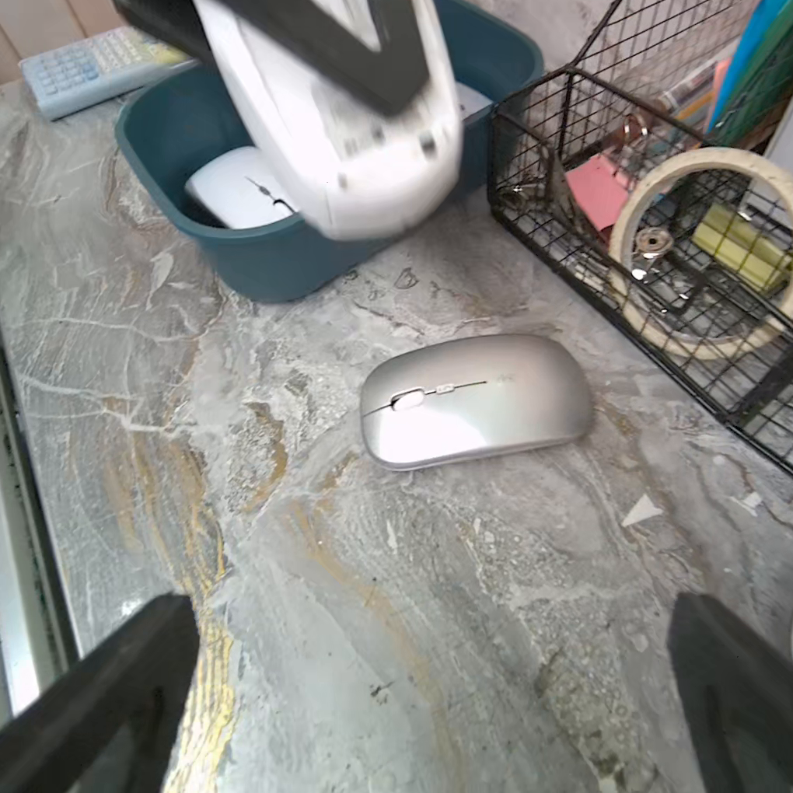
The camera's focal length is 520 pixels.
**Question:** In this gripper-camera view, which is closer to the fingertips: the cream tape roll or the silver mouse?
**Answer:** silver mouse

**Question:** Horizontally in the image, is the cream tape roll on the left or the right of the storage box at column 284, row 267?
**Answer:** right

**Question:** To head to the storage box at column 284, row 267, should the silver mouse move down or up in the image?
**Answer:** up

